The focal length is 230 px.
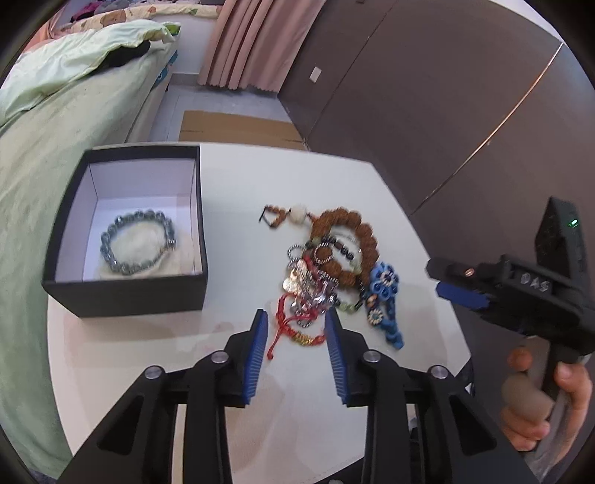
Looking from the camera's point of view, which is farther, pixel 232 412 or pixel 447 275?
pixel 447 275

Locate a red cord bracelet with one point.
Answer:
(294,327)

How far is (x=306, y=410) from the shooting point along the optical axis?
0.472 feet

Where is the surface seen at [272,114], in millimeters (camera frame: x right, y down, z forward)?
(-164, -907, 1276)

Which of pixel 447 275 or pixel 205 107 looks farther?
pixel 205 107

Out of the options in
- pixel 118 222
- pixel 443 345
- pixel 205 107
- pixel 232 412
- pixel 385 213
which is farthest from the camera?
pixel 205 107

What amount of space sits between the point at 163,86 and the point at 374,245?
1.218m

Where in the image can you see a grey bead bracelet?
(137, 242)

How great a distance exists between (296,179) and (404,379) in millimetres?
254

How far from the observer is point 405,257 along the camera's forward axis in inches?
11.07

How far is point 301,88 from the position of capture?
1.175m

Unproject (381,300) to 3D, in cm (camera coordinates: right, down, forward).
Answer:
(8.5, 4.6, 22.0)

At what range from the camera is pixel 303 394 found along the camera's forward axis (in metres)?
0.151

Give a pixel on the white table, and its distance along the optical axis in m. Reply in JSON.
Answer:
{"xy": [230, 193], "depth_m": 0.224}

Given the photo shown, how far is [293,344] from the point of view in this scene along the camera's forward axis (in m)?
0.170

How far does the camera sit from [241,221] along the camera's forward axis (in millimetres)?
211

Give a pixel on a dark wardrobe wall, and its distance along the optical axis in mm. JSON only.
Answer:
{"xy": [427, 93], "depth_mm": 533}

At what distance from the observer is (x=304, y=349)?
0.172 meters

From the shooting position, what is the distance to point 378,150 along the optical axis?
77.4 centimetres

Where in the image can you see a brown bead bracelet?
(350,234)

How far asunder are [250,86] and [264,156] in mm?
1697

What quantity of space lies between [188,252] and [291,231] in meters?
0.103
